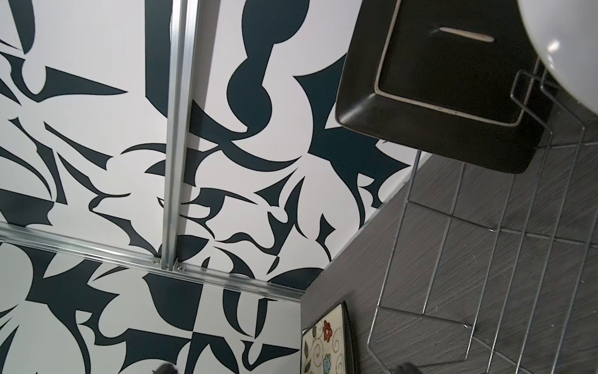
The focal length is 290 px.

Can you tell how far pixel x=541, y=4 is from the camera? Roughly 17.5 cm.
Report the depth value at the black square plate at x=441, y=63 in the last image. About 29.5 cm.
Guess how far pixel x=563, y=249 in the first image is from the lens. Estimated at 27.4 cm.
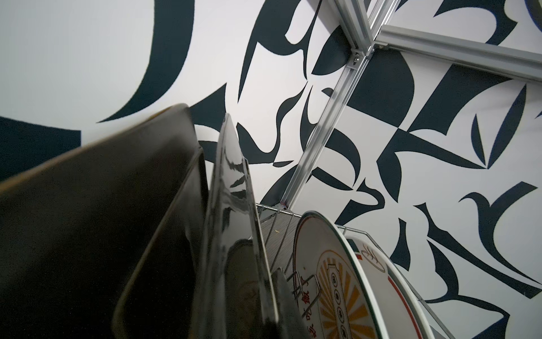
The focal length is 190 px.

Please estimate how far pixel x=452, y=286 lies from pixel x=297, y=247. My estimate is 39.3 cm.
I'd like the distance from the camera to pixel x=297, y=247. Pixel x=297, y=247 sits about 28.2 cm away.
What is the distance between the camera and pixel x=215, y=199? 7.7 cm.
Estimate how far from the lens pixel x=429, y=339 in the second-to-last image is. 38.2 cm.
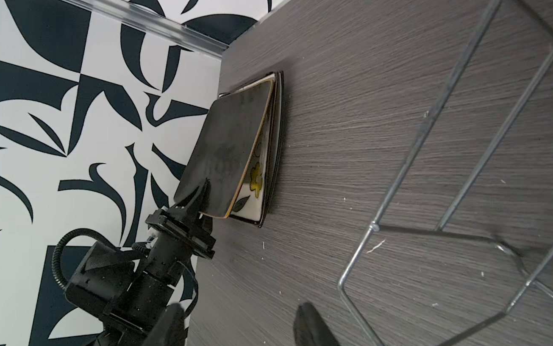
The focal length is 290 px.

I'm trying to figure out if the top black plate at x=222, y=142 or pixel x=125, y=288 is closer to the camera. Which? The closer one is pixel x=125, y=288.
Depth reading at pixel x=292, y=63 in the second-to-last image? 30.9 cm or so.
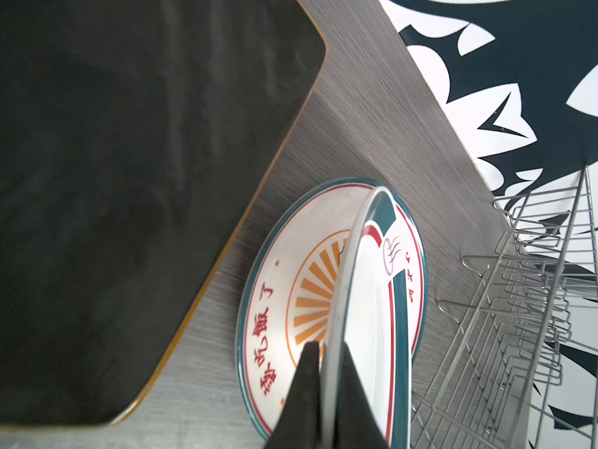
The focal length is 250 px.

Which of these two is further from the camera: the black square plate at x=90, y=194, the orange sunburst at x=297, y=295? I'd go with the orange sunburst.
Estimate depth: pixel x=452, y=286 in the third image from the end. Close to 40.2 cm.
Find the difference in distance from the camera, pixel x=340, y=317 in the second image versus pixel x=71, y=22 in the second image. Pixel x=340, y=317 in the second image is farther by 6.4 cm.
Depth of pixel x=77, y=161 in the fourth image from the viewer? 9.8 cm or so.
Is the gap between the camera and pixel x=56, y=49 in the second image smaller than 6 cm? no
